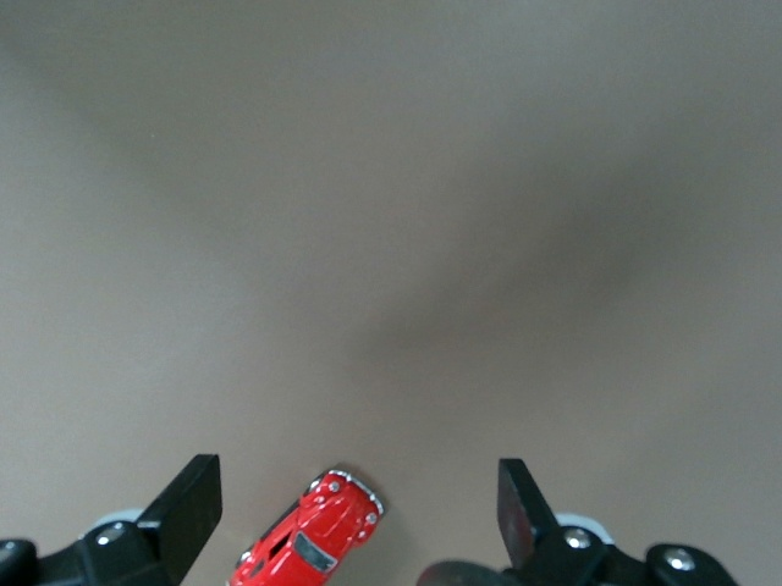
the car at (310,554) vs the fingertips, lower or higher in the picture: Lower
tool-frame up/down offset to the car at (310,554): Down: 8.2 centimetres
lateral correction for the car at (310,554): Left
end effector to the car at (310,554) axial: 6.9 centimetres
